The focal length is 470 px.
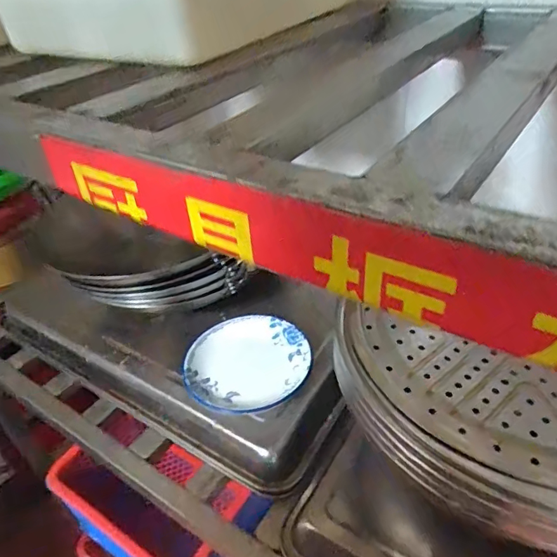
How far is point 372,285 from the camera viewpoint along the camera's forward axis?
18.1 cm

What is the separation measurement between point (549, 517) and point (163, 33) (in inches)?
20.01

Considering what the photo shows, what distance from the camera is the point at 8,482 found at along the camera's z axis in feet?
4.464

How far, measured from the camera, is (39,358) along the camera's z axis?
0.708m

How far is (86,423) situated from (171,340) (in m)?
0.159

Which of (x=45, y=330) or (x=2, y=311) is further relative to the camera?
(x=2, y=311)

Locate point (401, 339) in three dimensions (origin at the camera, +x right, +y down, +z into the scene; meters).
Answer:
(0.112, 0.055, 0.426)

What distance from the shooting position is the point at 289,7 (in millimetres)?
485

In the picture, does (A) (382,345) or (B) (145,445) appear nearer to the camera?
(A) (382,345)

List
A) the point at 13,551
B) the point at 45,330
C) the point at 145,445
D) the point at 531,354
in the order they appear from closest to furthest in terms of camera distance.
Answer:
1. the point at 531,354
2. the point at 145,445
3. the point at 45,330
4. the point at 13,551

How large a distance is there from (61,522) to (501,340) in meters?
1.579

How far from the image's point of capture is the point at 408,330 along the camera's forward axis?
0.432 metres

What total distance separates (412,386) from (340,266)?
0.244m

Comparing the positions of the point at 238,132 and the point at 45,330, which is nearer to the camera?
the point at 238,132

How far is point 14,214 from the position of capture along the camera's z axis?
2.835ft

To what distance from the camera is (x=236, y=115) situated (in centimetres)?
36.7

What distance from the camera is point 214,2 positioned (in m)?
0.369

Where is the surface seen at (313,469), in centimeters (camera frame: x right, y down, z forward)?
(4.0, 21.9, 53.4)

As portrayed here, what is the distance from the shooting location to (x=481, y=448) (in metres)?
0.346

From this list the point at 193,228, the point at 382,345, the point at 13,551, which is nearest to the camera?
the point at 193,228

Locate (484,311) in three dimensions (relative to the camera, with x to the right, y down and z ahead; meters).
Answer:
(0.070, 0.011, 0.158)

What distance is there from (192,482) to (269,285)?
0.292 m

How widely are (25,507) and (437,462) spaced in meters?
1.443
